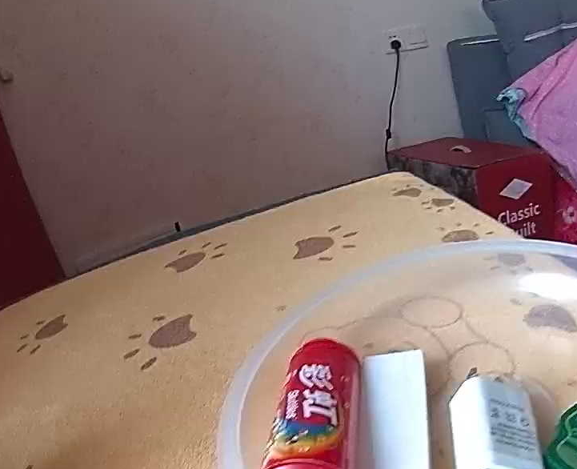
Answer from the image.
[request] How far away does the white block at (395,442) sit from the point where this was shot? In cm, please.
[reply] 17.5 cm.
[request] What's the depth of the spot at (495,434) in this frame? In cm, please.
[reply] 14.6 cm.
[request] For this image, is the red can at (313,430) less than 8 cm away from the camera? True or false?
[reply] False.
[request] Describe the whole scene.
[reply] A clear, round plastic tray or lid sits on a yellow surface patterned with brown paw prints, holding a red container with a rainbow design, white items and something green. Behind it are a plain wall with a black plug in a socket, a red box with white lettering, and some grey and pink fabric.
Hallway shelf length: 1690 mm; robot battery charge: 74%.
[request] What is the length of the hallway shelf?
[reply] 1690 mm
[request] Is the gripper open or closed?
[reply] The gripper can't be seen in this photo, so there's no telling whether it is open or closed.
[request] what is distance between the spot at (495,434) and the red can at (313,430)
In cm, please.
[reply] 6.5 cm.
